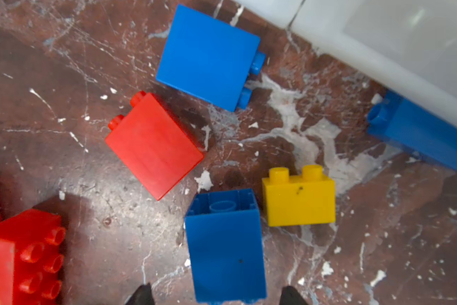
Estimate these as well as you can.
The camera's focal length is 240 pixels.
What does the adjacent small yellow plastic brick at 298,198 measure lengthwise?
approximately 3.2 centimetres
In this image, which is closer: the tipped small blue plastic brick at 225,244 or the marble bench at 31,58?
the tipped small blue plastic brick
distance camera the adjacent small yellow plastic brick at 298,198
approximately 11.1 centimetres
